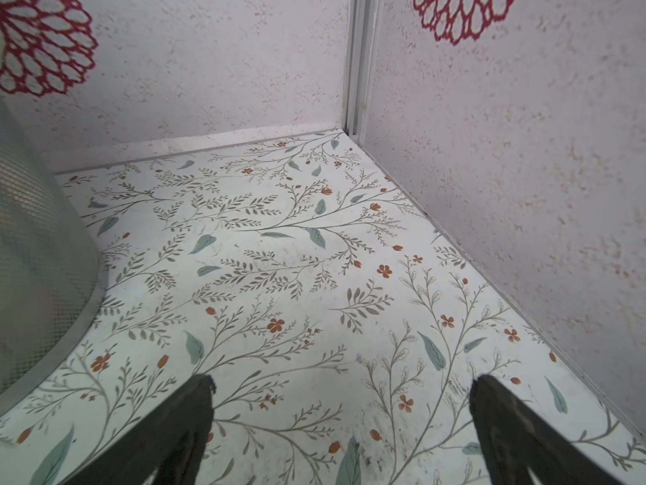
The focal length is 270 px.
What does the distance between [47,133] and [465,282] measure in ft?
1.943

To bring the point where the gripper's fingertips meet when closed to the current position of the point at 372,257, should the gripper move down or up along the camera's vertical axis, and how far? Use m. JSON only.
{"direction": "up", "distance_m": 0.033}

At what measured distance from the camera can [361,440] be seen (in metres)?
0.199

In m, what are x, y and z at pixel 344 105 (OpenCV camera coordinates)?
(0.047, -0.264, 0.548)

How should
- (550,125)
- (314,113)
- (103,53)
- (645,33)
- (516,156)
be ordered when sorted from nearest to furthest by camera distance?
(645,33), (550,125), (516,156), (103,53), (314,113)

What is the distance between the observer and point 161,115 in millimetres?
451

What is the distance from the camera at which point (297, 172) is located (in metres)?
0.424

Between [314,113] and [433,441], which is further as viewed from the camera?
[314,113]

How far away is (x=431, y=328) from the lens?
0.838 ft

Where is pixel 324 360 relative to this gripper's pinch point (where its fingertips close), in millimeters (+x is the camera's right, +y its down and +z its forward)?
(-4, 47, 141)

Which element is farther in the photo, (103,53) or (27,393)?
(103,53)

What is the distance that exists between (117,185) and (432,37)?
467 millimetres

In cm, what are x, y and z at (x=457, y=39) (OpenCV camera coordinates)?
(16.7, -23.4, 31.5)

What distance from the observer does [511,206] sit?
0.304 meters

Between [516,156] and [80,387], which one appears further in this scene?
[516,156]

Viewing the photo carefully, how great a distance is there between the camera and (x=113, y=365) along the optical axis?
234 millimetres

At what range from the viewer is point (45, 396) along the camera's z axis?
0.219 metres

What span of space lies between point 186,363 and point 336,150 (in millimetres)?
369

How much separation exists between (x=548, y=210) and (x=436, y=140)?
179 mm

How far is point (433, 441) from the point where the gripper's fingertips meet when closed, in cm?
15.6

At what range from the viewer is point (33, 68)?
368 millimetres

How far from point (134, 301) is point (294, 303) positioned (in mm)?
150

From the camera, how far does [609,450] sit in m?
0.191

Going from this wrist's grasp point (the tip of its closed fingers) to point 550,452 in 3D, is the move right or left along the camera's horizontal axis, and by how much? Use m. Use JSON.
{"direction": "right", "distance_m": 0.044}

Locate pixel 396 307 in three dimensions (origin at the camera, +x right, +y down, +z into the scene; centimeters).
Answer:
(7.6, 6.1, 27.0)

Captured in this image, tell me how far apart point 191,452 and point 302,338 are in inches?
6.50

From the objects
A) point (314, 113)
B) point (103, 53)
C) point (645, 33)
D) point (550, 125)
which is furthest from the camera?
point (314, 113)
